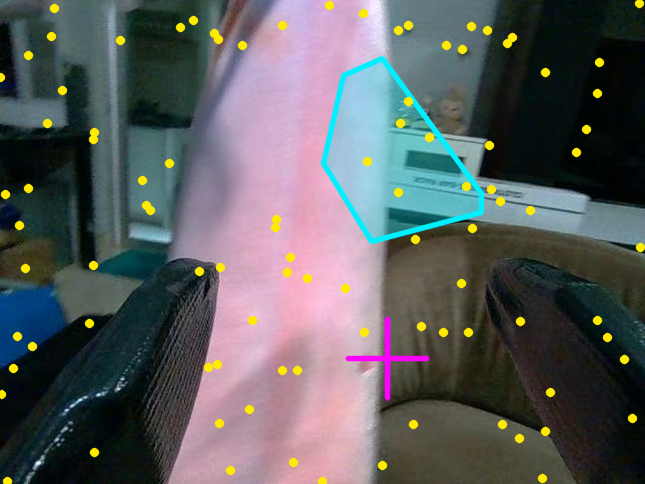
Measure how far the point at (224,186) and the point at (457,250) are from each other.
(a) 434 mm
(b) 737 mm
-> (b)
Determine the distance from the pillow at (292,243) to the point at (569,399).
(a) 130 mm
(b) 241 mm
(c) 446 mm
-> (a)
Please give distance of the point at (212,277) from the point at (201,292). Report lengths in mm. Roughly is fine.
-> 12 mm.
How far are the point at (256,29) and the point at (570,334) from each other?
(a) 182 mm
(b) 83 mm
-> (a)
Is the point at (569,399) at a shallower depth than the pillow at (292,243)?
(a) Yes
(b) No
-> (a)
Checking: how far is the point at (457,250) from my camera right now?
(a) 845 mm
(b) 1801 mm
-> (a)
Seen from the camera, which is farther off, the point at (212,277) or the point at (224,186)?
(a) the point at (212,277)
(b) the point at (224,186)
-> (b)
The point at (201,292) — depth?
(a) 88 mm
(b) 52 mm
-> (a)
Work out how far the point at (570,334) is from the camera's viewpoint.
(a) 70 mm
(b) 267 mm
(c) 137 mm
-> (a)
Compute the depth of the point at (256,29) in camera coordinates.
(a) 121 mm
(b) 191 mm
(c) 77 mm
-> (b)
